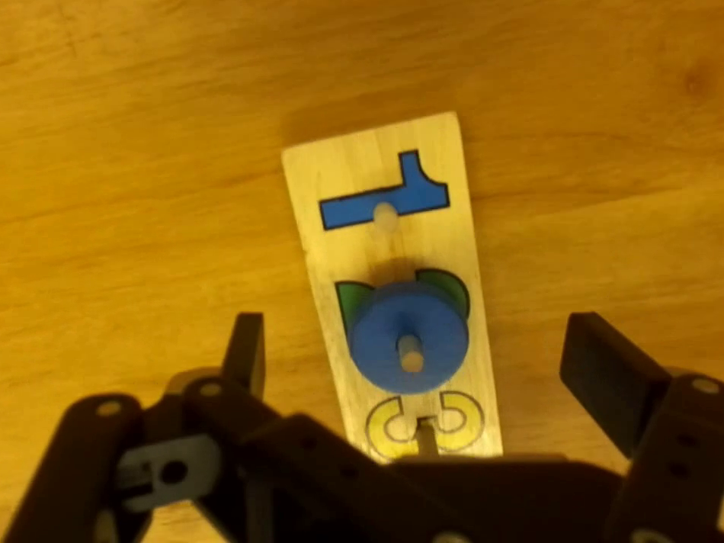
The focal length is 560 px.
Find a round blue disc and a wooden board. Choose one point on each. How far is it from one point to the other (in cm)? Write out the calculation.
Round blue disc: at (373, 340), depth ≈ 18.2 cm
Wooden board: at (354, 157), depth ≈ 17.4 cm
Difference across the image ≈ 5.8 cm
Depth difference = 18.2 - 17.4 = 0.8 cm
Total distance = √(difference across the image² + depth difference²) = √(5.8² + 0.8²) = 5.9 cm
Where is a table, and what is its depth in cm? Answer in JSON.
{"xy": [58, 184], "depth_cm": 18.8}
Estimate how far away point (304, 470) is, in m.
0.084
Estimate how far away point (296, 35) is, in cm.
16.8
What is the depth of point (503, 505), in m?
0.086
